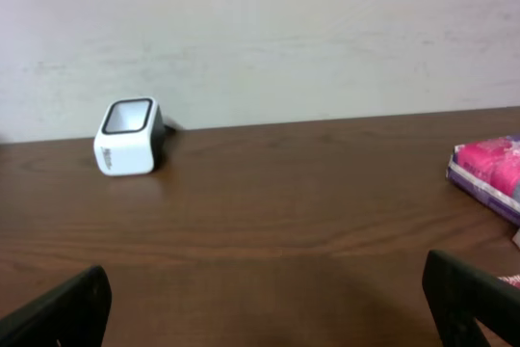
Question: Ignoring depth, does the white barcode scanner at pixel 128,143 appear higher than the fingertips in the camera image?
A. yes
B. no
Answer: A

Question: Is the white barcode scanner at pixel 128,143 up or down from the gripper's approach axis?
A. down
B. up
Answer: A

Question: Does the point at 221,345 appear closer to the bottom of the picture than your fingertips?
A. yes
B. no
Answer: A

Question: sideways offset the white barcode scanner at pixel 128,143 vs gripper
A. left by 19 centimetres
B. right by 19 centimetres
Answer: A

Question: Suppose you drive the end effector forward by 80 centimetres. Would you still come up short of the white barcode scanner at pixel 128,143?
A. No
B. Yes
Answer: A

